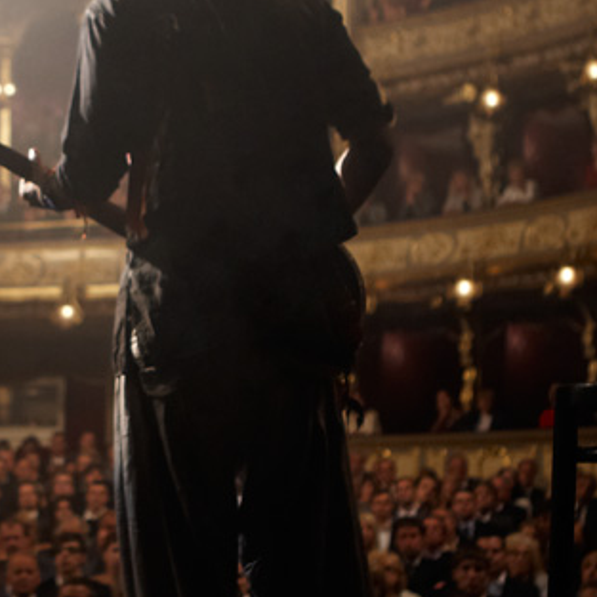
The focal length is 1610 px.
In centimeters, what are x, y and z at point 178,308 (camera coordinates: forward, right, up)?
(267, -20, -2)

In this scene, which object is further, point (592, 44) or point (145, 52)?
point (592, 44)

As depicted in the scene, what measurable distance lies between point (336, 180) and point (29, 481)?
9606mm

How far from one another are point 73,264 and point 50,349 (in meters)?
2.47

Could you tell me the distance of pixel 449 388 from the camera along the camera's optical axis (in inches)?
732

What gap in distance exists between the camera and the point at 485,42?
17917 millimetres

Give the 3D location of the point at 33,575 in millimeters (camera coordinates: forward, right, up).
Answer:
(7381, -1221, -1274)

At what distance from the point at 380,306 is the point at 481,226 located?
1718mm

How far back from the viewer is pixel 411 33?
18555 mm

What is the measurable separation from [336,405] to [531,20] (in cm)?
1540

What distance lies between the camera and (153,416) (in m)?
2.69

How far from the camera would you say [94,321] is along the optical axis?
20.2 metres

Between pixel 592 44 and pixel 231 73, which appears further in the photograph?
pixel 592 44

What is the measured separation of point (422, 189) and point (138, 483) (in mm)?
15603

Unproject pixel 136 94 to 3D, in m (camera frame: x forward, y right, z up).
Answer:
(2.77, -0.28, 0.35)

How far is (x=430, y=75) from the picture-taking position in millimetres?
18260

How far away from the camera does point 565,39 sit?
56.3 ft

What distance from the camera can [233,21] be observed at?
111 inches

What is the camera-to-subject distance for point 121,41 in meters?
2.77

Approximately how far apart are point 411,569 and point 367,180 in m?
5.61
